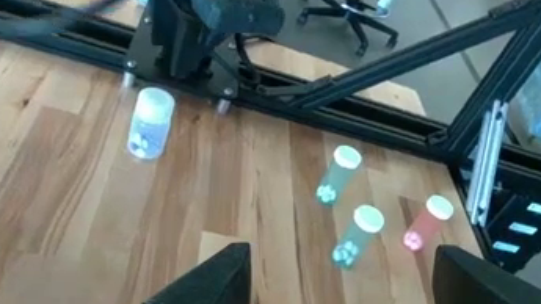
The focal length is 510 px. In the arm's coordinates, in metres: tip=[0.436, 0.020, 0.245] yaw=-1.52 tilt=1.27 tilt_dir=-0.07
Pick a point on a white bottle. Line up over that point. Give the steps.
White bottle: pixel (154, 104)
Where the gripper would land: below the image
Offset right in the image ~ -0.087 m
Offset up in the image ~ 0.324 m
Image right, in the arm's axes = (cos(yaw), sin(yaw)) = (cos(-1.52), sin(-1.52)) = (0.051, -0.999)
Image up, in the arm's axes = (-sin(yaw), cos(yaw)) = (0.999, 0.051)
Move = offset right * image right + offset up * image up = -0.087 * (0.051, -0.999) + 0.324 * (0.999, 0.051) = (0.319, 0.103) m
New position = tip + move = (0.436, 0.020) + (0.319, 0.103) = (0.755, 0.123) m
Distance to move = sqrt(0.319**2 + 0.103**2) = 0.335 m
Lined up before moving (within 0.02 m)? 0.335 >= 0.02, so no
